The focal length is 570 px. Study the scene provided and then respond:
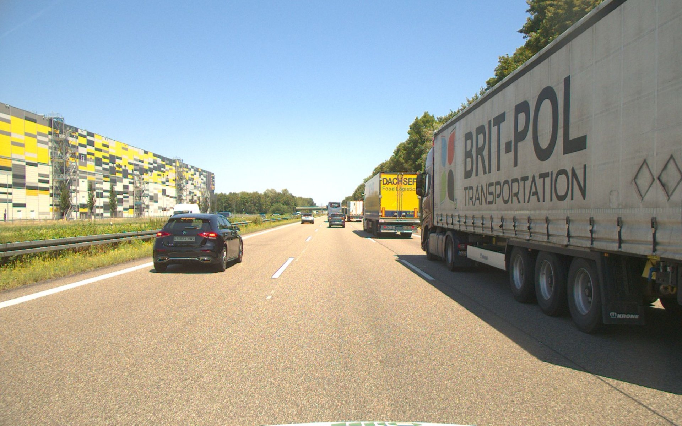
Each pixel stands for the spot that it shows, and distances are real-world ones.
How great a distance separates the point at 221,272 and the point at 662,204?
11.2m

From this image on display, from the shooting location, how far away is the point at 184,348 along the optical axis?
644cm

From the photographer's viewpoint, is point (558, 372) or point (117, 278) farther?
point (117, 278)

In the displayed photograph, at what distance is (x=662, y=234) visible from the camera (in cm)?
577

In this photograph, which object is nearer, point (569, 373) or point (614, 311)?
point (569, 373)

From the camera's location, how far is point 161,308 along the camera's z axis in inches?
358

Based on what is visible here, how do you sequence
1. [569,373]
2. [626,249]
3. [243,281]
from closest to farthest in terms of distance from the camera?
[569,373]
[626,249]
[243,281]

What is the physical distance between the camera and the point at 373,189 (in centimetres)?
4176

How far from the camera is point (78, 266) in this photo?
1458cm

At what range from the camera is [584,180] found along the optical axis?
7.46 m

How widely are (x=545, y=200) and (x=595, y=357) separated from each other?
3157 millimetres

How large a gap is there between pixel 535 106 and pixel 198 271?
7717mm

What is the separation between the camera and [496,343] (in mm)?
6883

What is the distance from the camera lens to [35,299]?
9911mm

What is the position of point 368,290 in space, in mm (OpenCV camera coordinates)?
(448, 1553, 11465)

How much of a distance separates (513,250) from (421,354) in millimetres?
6906

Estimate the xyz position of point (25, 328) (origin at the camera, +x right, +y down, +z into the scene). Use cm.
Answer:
(-423, 149, 754)

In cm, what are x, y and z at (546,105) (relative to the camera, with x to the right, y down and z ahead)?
(306, -152, 875)

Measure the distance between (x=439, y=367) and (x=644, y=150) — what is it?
3.10 meters

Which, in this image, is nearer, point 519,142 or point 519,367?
point 519,367

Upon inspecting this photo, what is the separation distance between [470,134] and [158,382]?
1008 cm

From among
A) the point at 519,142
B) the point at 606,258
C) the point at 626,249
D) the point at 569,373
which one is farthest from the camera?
the point at 519,142

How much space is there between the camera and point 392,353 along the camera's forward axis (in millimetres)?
6312
